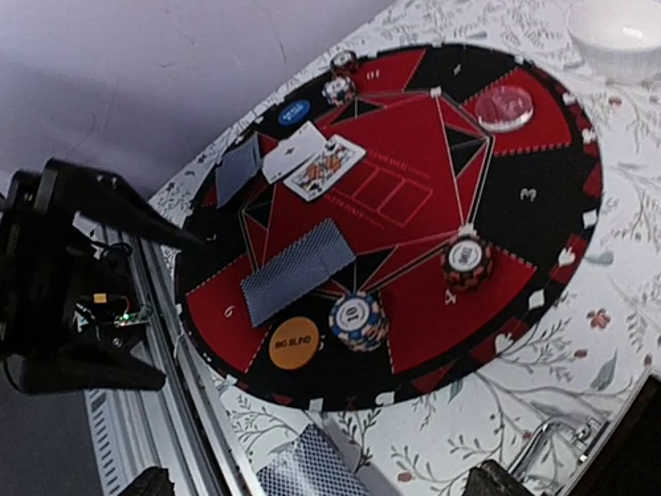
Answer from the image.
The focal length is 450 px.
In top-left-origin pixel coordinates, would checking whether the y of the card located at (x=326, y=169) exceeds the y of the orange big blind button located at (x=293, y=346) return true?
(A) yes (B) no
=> (B)
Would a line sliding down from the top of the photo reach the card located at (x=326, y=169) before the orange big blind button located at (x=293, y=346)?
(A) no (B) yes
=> (B)
